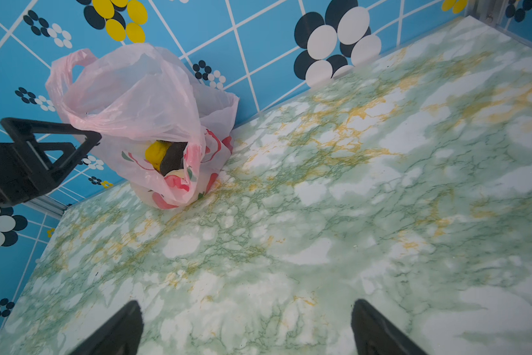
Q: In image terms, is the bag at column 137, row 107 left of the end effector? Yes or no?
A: Yes
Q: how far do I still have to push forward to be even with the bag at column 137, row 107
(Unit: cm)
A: 21.9
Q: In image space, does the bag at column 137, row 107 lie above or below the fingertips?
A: Above
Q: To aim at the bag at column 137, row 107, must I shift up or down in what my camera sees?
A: up
